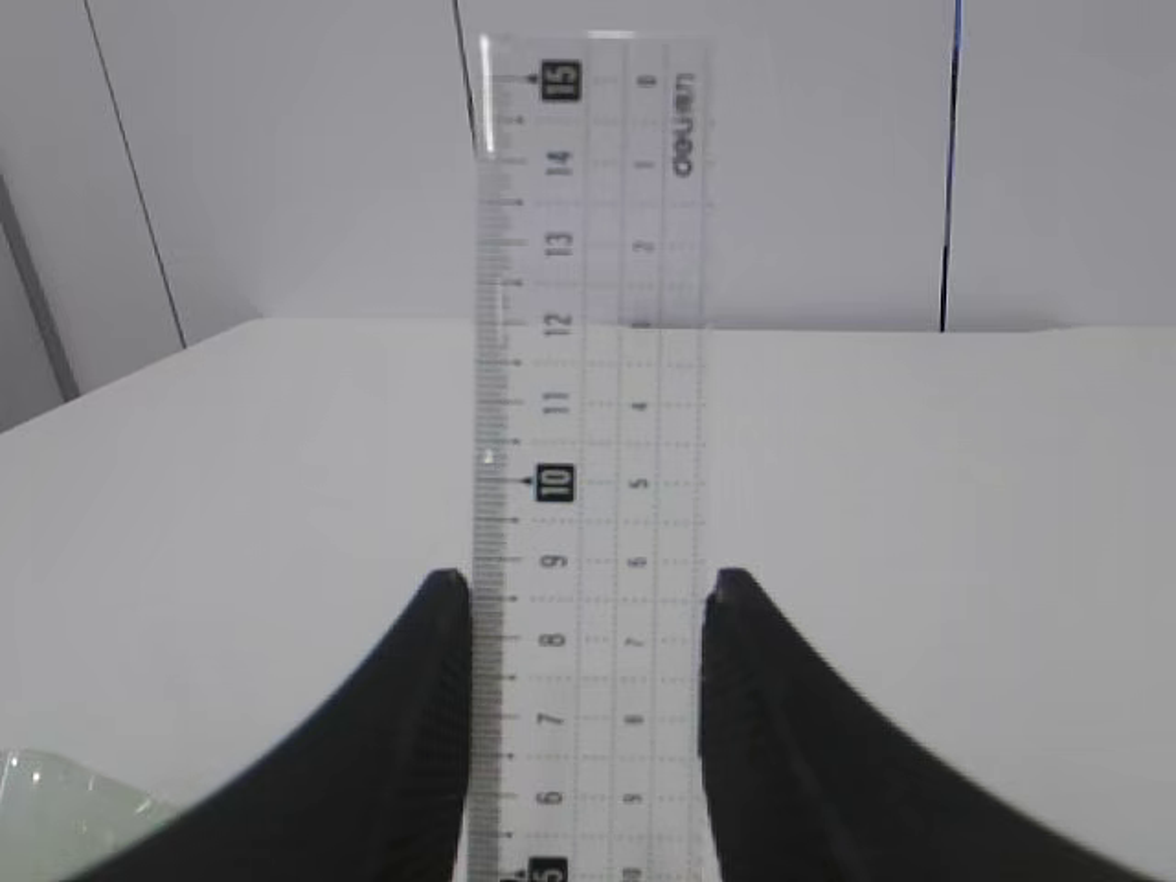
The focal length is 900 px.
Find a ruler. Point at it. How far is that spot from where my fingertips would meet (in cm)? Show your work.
Where the fingertips would meet: at (582, 595), depth ≈ 12.1 cm
Ruler: at (590, 579), depth ≈ 11.6 cm
Ahead = object depth − fingertip depth = 11.6 − 12.1 = -0.5 cm
Right of the fingertips ≈ 0.1 cm
Down from the fingertips ≈ -0.3 cm
Distance = √(ahead² + right² + down²) = √((-0.5)² + 0.1² + (-0.3)²) = 0.6 cm
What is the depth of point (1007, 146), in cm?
69.6
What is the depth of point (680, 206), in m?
0.113
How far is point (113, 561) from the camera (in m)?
0.523
